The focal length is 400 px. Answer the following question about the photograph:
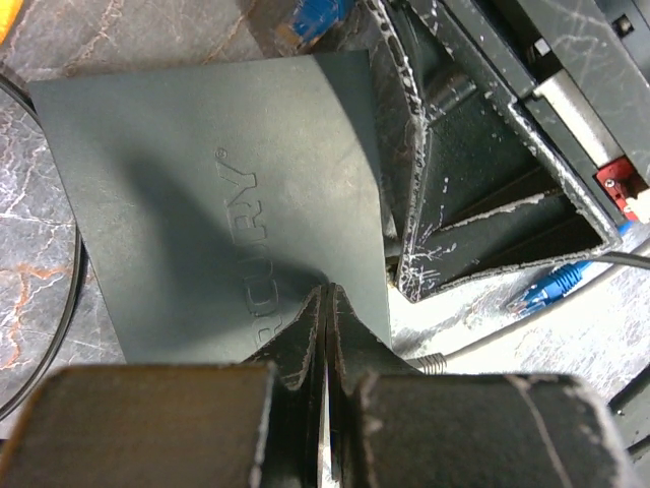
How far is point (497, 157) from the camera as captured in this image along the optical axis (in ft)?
0.393

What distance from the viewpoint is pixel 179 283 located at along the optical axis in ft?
0.436

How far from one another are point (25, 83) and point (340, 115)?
3.91 inches

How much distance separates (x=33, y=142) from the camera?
5.04 inches

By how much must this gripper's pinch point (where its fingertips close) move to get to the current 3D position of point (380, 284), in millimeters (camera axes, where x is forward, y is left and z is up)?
(10, -22, 3)

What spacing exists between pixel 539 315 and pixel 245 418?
0.799ft

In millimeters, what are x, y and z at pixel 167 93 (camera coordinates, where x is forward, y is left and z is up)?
(116, 48, 45)

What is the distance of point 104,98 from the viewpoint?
0.111 m

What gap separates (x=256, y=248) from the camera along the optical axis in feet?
0.456

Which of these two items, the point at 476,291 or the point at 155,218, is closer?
the point at 155,218

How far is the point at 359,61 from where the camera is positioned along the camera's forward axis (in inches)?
5.16

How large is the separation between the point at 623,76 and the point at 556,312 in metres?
0.188

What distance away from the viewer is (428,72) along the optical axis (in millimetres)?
108

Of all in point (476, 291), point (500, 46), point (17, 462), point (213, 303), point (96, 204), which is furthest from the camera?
point (476, 291)

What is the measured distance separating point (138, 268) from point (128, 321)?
0.74 inches

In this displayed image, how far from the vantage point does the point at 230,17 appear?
0.136 meters

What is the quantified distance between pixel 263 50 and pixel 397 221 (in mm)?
90

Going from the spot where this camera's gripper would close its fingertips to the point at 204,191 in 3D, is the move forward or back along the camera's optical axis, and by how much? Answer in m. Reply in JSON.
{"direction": "back", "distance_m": 0.022}

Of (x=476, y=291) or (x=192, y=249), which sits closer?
(x=192, y=249)

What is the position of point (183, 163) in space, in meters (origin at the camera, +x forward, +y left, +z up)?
(0.123, 0.046, 0.026)

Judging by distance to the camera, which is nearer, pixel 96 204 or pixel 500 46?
pixel 500 46

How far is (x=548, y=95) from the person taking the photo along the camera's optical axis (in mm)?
97

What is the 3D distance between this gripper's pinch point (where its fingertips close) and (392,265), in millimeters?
50

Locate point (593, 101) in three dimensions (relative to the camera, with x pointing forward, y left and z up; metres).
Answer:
(0.088, -0.059, 0.032)

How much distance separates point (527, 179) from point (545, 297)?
12.7 centimetres

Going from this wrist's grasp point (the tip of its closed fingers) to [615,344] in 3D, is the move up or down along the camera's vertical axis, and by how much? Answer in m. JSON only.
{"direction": "down", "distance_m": 0.049}

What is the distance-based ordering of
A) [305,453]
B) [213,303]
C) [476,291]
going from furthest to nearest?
[476,291] > [213,303] > [305,453]
